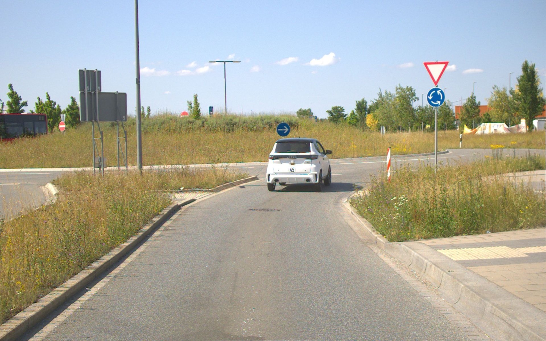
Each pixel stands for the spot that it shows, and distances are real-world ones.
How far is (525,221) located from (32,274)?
27.4ft

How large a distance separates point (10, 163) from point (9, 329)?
3482 centimetres

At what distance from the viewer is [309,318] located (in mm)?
8804

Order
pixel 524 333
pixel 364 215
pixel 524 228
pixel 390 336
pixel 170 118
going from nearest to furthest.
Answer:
pixel 524 333 < pixel 390 336 < pixel 524 228 < pixel 364 215 < pixel 170 118

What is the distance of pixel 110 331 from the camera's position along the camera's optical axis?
8.21 metres

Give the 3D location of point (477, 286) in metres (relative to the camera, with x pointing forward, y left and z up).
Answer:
(9.55, -2.03, -1.16)

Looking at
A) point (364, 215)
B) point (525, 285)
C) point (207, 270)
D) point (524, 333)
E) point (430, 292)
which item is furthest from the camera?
point (364, 215)

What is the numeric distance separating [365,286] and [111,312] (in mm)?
3029

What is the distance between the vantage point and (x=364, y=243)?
15.7 metres

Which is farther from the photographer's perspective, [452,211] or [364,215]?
[364,215]

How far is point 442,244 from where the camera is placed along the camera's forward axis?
44.1 ft

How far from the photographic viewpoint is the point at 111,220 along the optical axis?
1414cm

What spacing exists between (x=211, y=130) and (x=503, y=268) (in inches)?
1361

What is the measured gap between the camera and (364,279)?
37.4 feet

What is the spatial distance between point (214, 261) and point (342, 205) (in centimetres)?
975

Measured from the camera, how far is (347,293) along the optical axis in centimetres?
1046

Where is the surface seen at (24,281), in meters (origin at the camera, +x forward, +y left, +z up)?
(8.91, 2.26, -1.04)

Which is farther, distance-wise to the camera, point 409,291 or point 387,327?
point 409,291

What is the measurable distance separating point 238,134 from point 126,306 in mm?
35170

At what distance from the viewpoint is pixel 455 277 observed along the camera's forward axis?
10273mm

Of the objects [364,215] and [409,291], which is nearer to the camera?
[409,291]

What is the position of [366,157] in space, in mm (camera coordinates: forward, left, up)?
(41060, -4037, 410)

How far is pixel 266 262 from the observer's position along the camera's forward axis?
12981 millimetres
